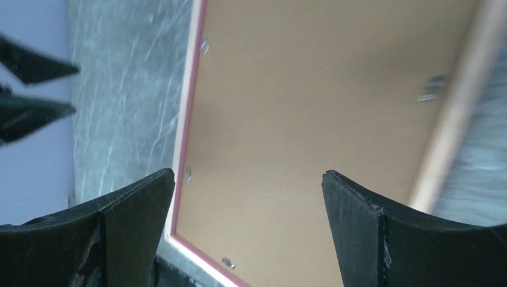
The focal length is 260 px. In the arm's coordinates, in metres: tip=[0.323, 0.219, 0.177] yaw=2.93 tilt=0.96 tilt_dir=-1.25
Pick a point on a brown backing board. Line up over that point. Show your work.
Brown backing board: pixel (311, 119)
Spot straight below the gripper: (340, 149)
Offset right in the image ≈ -0.035 m
Offset up in the image ≈ 0.032 m
Image right, in the arm's axes = (cos(yaw), sin(yaw)) = (cos(2.93), sin(2.93)) = (-0.978, 0.210)
Image up, in the arm's axes = (-sin(yaw), cos(yaw)) = (-0.210, -0.978)
Move = offset right * image right + offset up * image up = -0.035 * (-0.978, 0.210) + 0.032 * (-0.210, -0.978) = (0.028, -0.039) m
New position = tip + move = (0.323, 0.219) + (0.028, -0.039) = (0.351, 0.180) m
Length of the move = sqrt(0.028^2 + (-0.039)^2) = 0.048 m
Lined up before moving (within 0.02 m)? 0.048 >= 0.02, so no
